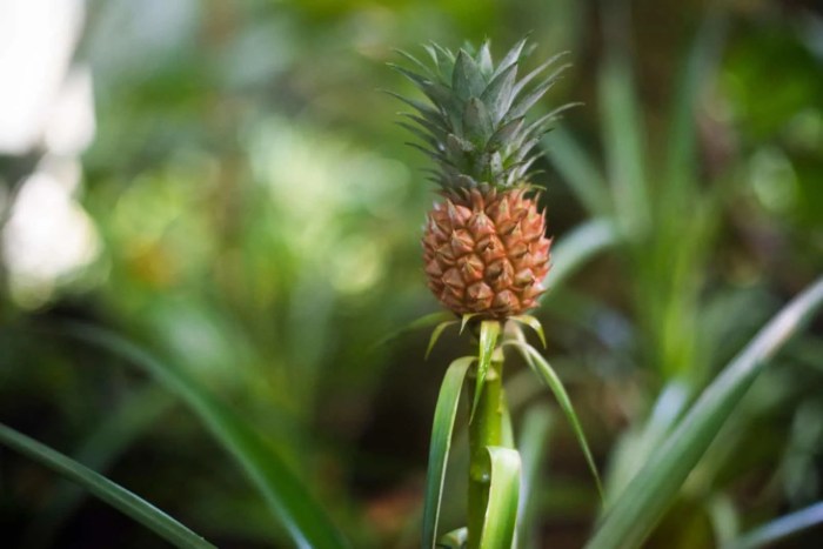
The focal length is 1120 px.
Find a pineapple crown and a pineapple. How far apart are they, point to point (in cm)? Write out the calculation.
Pineapple crown: pixel (479, 114), depth: about 59.3 cm
Pineapple: pixel (482, 179), depth: about 60.6 cm
Offset in the image plane: about 3.3 cm
Depth offset = 60.6 - 59.3 = 1.3 cm
Total distance = sqrt(offset in the image plane^2 + depth offset^2) = sqrt(3.3^2 + 1.3^2) = 3.5 cm
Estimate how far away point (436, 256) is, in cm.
60.8
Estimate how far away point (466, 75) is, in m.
0.596
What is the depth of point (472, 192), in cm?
60.8
